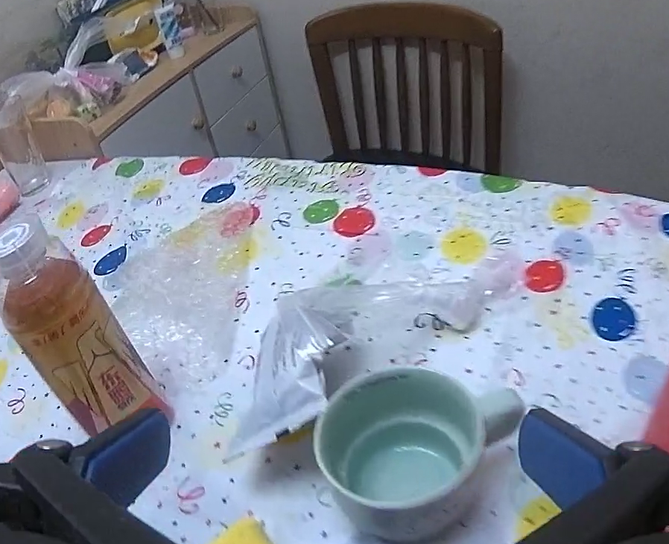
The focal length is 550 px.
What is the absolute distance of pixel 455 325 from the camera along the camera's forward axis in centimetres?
41.4

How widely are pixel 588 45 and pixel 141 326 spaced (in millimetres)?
1037

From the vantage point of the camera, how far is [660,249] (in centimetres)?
44.0

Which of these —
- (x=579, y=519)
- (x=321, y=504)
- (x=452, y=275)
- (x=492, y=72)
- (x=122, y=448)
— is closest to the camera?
(x=579, y=519)

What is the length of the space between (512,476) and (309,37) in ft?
3.609

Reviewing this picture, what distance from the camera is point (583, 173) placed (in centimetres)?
121.7

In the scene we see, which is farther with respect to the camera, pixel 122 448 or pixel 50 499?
pixel 122 448

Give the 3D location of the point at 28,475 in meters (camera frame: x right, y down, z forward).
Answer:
(-0.048, 0.031, 0.073)

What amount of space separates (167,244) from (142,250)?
41 millimetres

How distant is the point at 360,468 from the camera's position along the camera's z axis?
1.073 ft

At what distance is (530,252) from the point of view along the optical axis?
1.547ft

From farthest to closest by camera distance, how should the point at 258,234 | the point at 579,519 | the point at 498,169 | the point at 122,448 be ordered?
1. the point at 498,169
2. the point at 258,234
3. the point at 122,448
4. the point at 579,519

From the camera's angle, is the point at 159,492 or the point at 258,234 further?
the point at 258,234

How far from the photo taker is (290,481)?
34.8 centimetres

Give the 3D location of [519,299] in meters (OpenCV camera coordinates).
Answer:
(0.150, 0.022, 0.433)

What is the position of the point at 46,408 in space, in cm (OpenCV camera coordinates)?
(-25.4, 11.8, 43.1)

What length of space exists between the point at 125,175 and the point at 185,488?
0.511 metres

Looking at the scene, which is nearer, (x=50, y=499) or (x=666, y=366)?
(x=50, y=499)

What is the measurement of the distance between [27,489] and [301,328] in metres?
0.265

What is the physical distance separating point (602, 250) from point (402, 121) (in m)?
0.881

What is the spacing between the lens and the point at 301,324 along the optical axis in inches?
13.37

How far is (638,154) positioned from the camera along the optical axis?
1.129 metres

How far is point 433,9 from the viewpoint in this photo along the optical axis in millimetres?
1042
